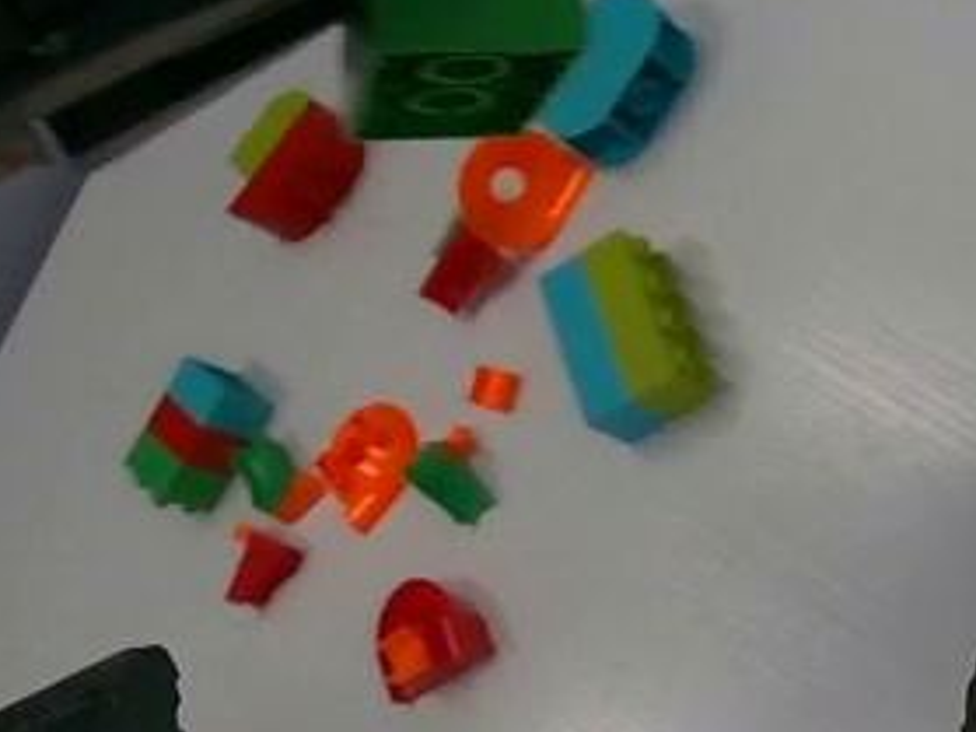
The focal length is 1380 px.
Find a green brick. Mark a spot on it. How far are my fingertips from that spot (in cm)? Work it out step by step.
Where the fingertips would meet: pixel (566, 686), depth ≈ 14.9 cm
Green brick: pixel (467, 29), depth ≈ 19.4 cm
Ahead = object depth - fingertip depth = 19.4 - 14.9 = 4.5 cm
Right of the fingertips ≈ -1.6 cm
Down from the fingertips ≈ -8.7 cm
Straight-line distance = sqrt(ahead^2 + right^2 + down^2) = sqrt(4.5^2 + (-1.6)^2 + (-8.7)^2) = 9.9 cm
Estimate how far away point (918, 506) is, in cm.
45.5
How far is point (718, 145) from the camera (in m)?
0.519
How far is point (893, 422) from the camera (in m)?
0.465
